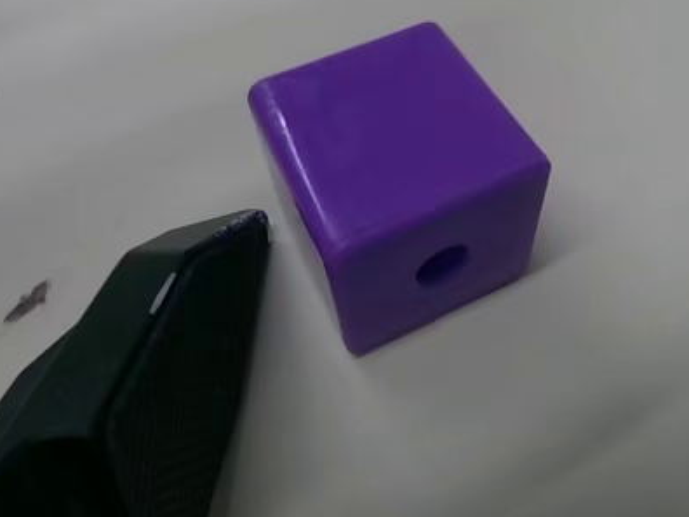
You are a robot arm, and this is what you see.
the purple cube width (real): 30 mm
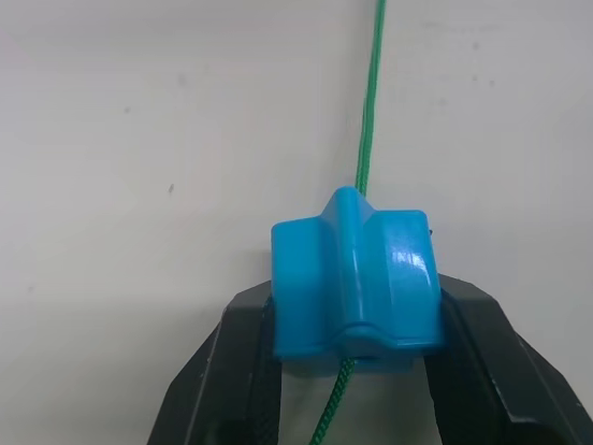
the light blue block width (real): 32 mm
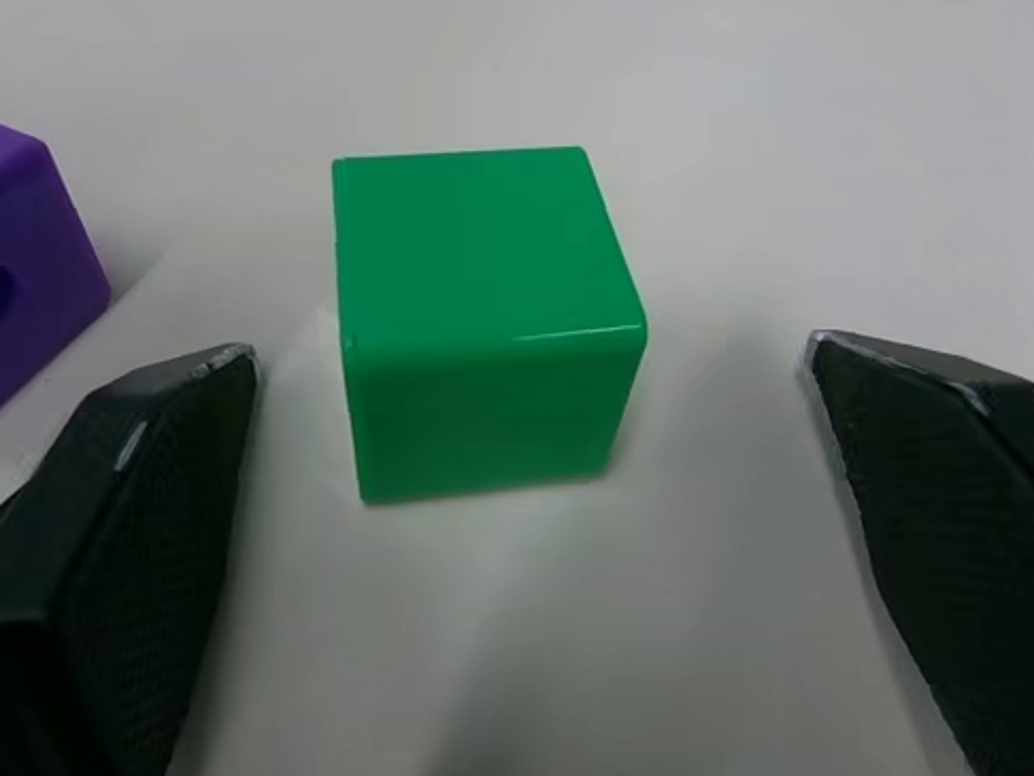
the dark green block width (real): 30 mm
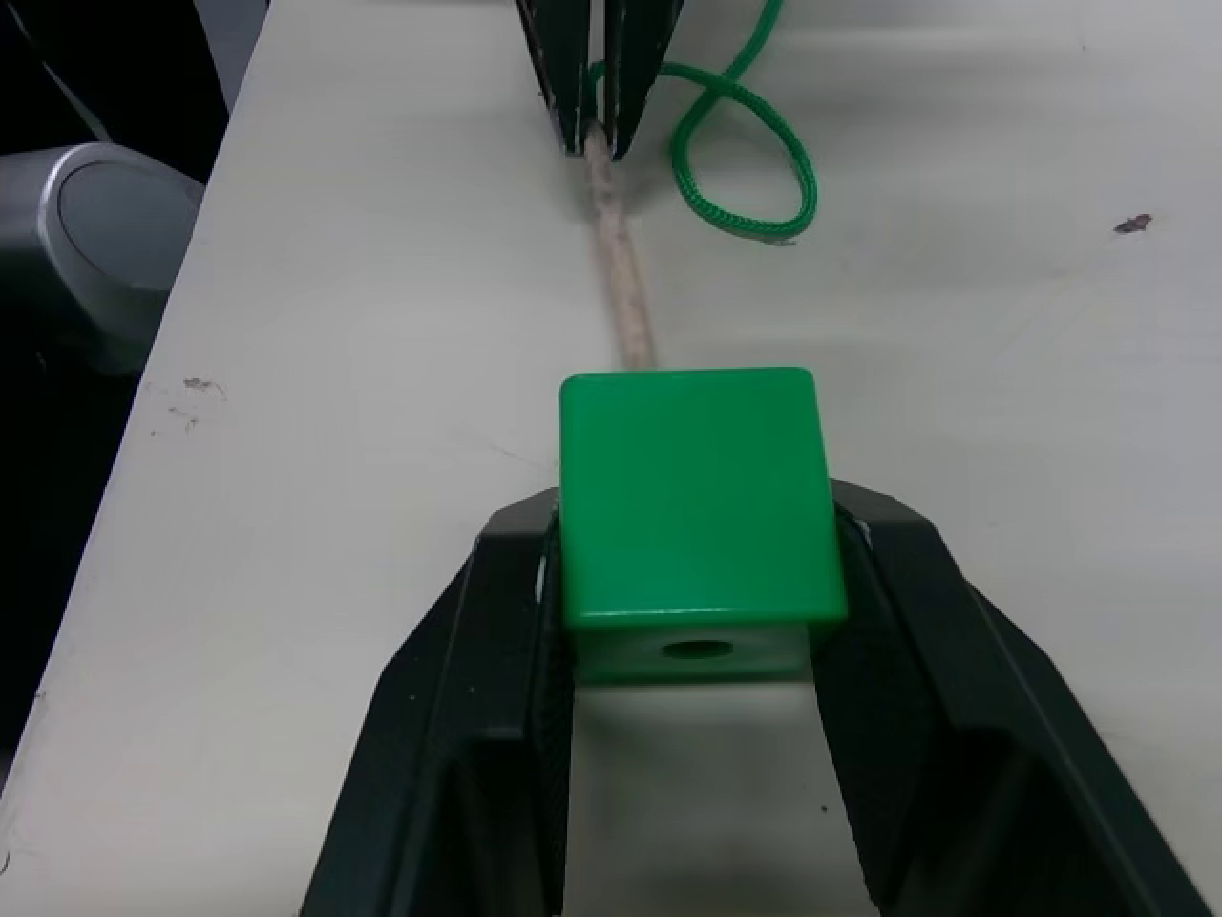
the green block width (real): 28 mm
